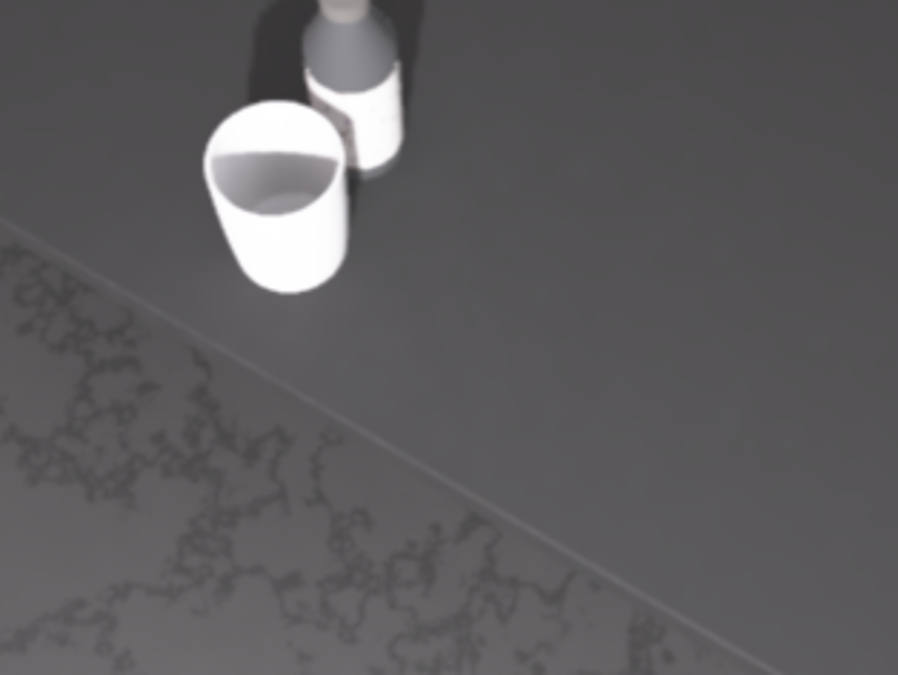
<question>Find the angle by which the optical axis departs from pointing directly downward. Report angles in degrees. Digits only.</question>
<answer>24</answer>
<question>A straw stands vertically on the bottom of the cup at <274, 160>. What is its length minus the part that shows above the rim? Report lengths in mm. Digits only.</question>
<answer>102</answer>
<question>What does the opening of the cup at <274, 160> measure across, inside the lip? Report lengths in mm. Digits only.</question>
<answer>78</answer>
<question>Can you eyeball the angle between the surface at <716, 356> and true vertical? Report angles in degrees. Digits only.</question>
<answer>90</answer>
